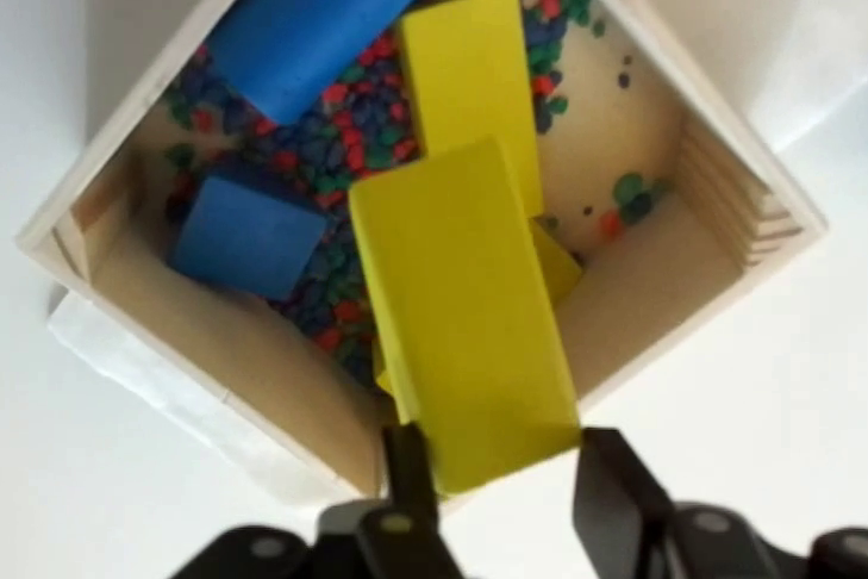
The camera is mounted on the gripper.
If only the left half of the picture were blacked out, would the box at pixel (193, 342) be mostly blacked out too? Yes.
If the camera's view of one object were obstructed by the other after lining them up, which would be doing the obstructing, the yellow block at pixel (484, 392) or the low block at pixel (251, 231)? The yellow block.
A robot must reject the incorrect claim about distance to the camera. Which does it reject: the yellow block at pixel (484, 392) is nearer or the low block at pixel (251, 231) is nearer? The low block is nearer.
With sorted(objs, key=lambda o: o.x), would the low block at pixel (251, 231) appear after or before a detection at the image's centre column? Before.
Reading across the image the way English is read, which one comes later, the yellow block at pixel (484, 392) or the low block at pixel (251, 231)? The yellow block.
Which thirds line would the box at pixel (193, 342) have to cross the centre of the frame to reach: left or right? Right.
